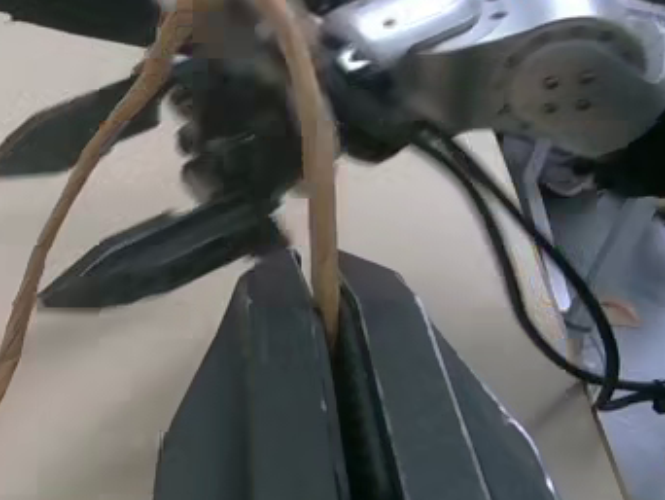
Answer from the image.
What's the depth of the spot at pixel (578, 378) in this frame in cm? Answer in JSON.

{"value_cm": 39.5}

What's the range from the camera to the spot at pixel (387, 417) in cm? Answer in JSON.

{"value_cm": 6.6}

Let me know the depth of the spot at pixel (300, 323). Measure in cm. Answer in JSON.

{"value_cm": 7.5}

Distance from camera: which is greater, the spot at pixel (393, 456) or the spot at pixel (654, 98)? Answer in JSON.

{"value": "spot at pixel (654, 98)"}

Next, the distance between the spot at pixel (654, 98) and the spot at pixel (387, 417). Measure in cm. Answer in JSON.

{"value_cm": 27.1}

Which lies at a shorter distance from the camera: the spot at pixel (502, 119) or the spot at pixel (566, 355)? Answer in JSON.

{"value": "spot at pixel (502, 119)"}

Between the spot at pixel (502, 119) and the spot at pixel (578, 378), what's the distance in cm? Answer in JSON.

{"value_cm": 15.4}

